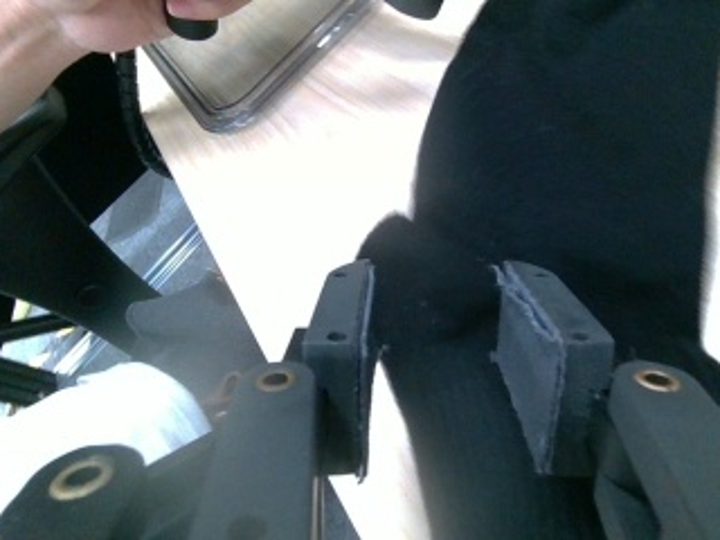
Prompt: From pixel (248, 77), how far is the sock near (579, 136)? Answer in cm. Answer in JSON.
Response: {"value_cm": 19.5}

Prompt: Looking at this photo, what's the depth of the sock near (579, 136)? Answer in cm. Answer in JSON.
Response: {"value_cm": 13.3}

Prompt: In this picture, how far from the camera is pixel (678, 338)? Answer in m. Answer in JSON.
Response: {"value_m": 0.090}

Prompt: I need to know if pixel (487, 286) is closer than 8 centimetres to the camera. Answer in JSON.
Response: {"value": false}

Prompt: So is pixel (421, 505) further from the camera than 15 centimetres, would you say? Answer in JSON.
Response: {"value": false}

